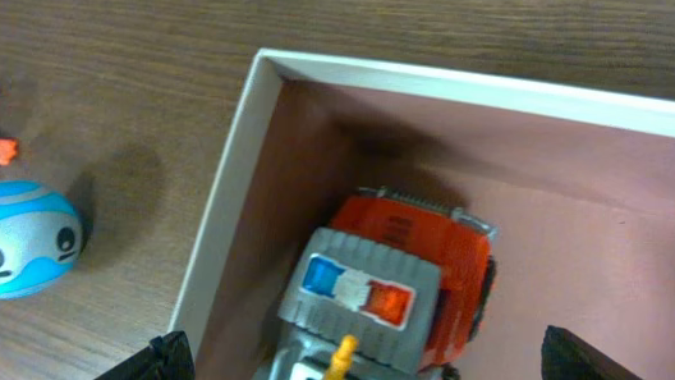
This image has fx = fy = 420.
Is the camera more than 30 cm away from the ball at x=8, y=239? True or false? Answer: False
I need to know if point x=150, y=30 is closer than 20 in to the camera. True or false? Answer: True
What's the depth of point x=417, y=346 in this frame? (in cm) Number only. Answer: 10.5
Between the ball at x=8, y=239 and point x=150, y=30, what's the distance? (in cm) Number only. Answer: 14.1
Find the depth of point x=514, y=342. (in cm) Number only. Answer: 15.6
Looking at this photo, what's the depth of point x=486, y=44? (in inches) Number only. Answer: 7.2
